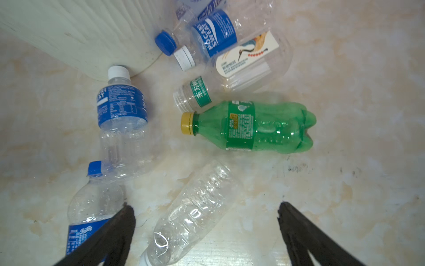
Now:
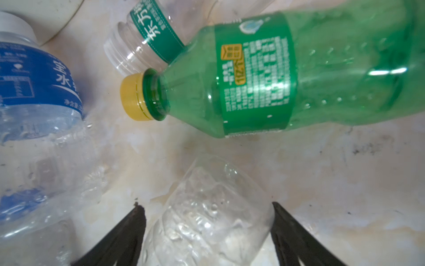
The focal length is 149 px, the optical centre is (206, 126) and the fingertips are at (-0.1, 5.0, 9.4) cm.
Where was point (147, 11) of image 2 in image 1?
[199, 86]
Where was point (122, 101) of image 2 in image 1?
[181, 123]
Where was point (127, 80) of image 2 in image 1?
[185, 114]
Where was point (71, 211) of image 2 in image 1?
[126, 180]
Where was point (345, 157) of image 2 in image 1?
[284, 171]
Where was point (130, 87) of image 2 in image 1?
[186, 118]
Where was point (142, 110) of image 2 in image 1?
[189, 129]
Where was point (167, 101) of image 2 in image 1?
[199, 127]
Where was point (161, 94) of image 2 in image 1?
[199, 124]
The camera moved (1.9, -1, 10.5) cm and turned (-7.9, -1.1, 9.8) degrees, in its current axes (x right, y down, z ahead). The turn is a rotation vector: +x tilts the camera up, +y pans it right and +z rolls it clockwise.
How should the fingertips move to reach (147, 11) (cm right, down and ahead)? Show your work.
Same point in image 1: (199, 86)
Lens distortion: small
Corrected for the turn = (199, 86) rotated by (7.9, 1.1, -9.8) degrees = (193, 65)
Parallax in y = 65 − 11 = 54 px
Pixels from centre = 65 − 126 = -61 px
Depth = (focal length × move down − pixels from centre × move ahead) / parallax = (149 × (-1) − (-61) × 10.5) / 54 = (-149 − (-640.5)) / 54 = 491.5 / 54 = 9.1 cm
Right of the camera ≈ -3.6 cm
Down from the camera ≈ -6.6 cm
From the fingertips = (right, down, depth) − fingertips = (-3.6, -6.6, 9.1) − (-0.1, 5.0, 9.4) = (-3.5, -11.6, -0.3) cm
Between the fingers? no
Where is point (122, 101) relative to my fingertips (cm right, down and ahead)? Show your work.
Same point in image 1: (181, 123)
Lens distortion: small
Corrected for the turn = (181, 123) rotated by (7.9, 1.1, -9.8) degrees = (182, 107)
Parallax in x = 182 − 122 = 60 px
Pixels from centre = 182 − 206 = -24 px
Depth = (focal length × move right − pixels from centre × move ahead) / parallax = (149 × 1.9 − (-24) × 10.5) / 60 = (283.1 − (-252)) / 60 = 535.1 / 60 = 8.9 cm
Right of the camera = (x − centre x) × depth / focal length = (122 − 206) × 8.9 / 149 = -5.0 cm
Down from the camera = (y − centre y) × depth / focal length = (101 − 126) × 8.9 / 149 = -1.5 cm
From the fingertips = (right, down, depth) − fingertips = (-5.0, -1.5, 8.9) − (-0.1, 5.0, 9.4) = (-4.9, -6.5, -0.5) cm
Between the fingers? no
